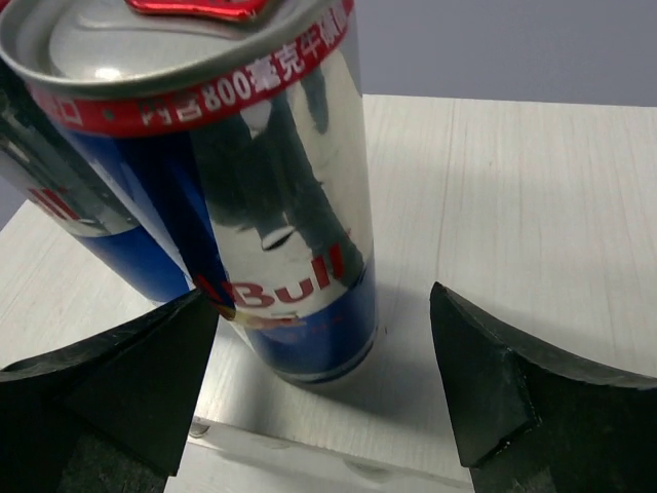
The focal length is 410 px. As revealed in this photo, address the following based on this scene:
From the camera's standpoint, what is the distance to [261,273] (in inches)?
3.21

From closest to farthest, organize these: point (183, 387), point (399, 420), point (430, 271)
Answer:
point (183, 387), point (399, 420), point (430, 271)

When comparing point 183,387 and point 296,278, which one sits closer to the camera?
point 296,278

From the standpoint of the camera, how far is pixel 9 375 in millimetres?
66

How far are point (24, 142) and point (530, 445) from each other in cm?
12.1

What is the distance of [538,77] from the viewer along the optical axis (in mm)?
313

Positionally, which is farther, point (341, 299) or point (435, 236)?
point (435, 236)

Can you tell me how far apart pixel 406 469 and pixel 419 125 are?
0.164m

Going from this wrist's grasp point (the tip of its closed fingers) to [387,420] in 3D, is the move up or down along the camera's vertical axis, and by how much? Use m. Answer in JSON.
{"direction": "down", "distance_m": 0.043}

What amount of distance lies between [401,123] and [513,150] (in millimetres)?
59

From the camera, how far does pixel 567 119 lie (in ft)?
0.679

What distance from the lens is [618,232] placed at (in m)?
0.169

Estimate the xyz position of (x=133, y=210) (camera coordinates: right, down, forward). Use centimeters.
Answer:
(-3.6, -0.6, 7.2)

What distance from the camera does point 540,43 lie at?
0.956 ft

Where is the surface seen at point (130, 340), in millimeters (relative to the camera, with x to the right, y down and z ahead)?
(-47, 22, 91)

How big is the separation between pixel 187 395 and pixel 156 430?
0.020 metres

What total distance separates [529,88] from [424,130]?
16.8 cm

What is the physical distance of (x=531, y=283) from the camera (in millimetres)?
162

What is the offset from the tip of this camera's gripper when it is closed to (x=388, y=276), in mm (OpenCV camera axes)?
(27, -5, 22)

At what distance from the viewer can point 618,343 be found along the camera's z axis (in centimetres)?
14.6

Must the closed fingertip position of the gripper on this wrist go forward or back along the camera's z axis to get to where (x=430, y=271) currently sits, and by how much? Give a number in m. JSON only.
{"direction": "forward", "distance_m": 0.021}

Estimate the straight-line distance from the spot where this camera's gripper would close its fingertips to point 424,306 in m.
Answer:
0.043

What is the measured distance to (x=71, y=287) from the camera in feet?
0.615

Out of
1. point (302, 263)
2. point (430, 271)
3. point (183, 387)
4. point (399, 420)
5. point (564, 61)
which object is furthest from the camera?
point (564, 61)

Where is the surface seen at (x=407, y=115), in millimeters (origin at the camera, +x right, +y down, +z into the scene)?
(39, -71, 223)

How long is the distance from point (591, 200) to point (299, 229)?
161 mm
